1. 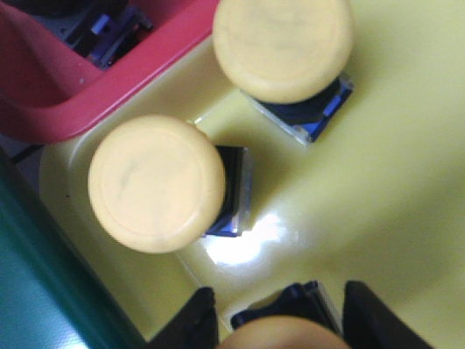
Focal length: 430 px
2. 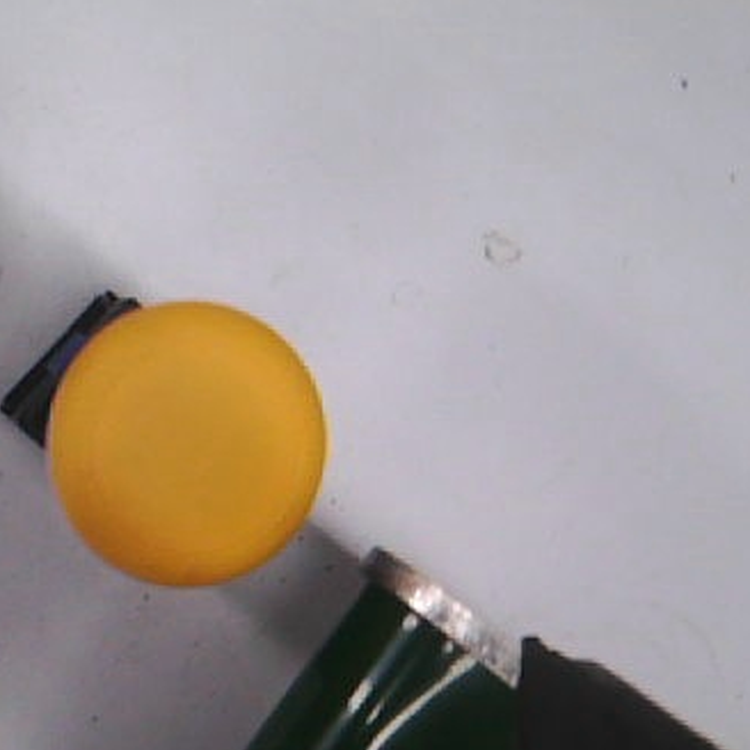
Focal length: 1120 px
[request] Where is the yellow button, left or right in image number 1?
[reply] left
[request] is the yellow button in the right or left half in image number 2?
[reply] left
